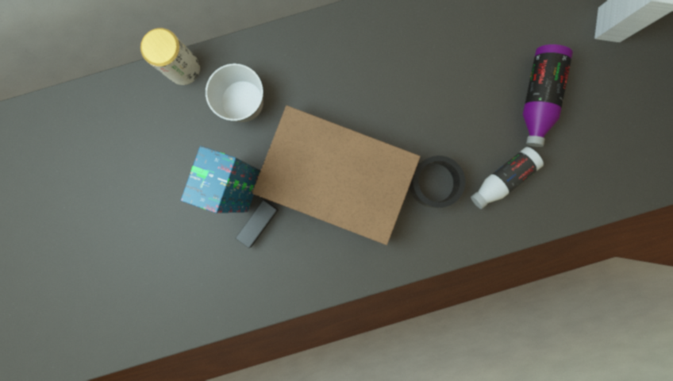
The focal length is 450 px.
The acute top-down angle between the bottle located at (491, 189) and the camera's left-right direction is 38°.
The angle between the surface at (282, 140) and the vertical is 90°.
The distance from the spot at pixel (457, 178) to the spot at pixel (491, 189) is 6 cm.
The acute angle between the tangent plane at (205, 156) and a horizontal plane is 0°.
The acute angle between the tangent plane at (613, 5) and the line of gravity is 0°.
